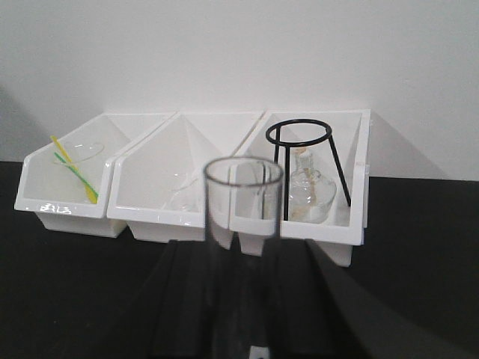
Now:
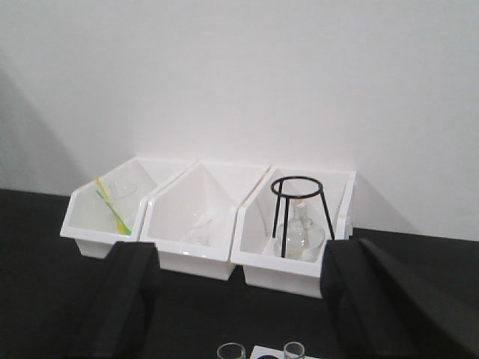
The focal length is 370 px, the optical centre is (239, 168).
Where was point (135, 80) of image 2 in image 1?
[90, 13]
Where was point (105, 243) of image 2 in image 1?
[69, 214]
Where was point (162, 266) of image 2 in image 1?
[137, 237]
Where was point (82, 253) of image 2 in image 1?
[47, 227]
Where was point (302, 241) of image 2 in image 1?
[308, 197]
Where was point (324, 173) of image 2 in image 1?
[330, 115]
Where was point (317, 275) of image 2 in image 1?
[331, 240]
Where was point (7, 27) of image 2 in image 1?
out of view
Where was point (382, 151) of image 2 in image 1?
[402, 80]
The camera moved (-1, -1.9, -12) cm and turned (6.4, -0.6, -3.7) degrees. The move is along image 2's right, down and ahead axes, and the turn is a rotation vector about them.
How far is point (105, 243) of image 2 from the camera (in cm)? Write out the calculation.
Same point in image 1: (69, 214)
Lens distortion: small
Corrected for the turn = (69, 214) rotated by (-6.4, 0.6, 3.7) degrees = (67, 245)
Shift in x = 67 - 105 = -38 px
Pixels from centre = 67 - 239 = -172 px
Depth = (focal length * move right - pixels from centre * move ahead) / shift = (370 * (-1) - (-172) * (-12)) / (-38) = (-370 - 2064) / (-38) = -2434 / (-38) = 64.1 cm
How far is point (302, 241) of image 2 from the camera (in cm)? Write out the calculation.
Same point in image 1: (308, 197)
Lens distortion: small
Corrected for the turn = (308, 197) rotated by (-6.4, 0.6, 3.7) degrees = (310, 244)
Shift in x = 310 - 302 = 8 px, too small to triangulate
Depth by eye ~ 60.2 cm
